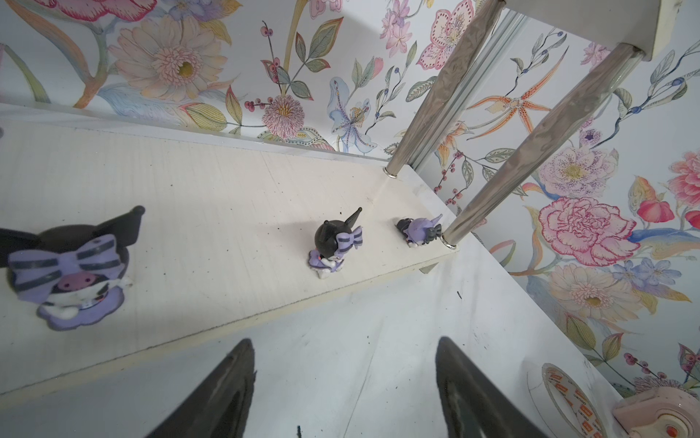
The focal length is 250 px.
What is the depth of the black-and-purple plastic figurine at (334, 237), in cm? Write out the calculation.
Physical span ≈ 2.9 cm
Opposite edges: (320, 226), (349, 250)
Span in the image = √((349 − 320)² + (250 − 226)²) = 38 px
Distance = focal length × physical span ÷ span in the image = 250 × 2.9 ÷ 38 = 19.1 cm
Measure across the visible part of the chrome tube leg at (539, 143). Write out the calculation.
Physical span ≈ 3.2 cm
Opposite edges: (530, 134), (550, 154)
Span in the image = √((550 − 530)² + (154 − 134)²) = 28 px
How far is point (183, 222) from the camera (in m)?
0.199
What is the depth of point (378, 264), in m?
0.274
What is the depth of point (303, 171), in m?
0.333
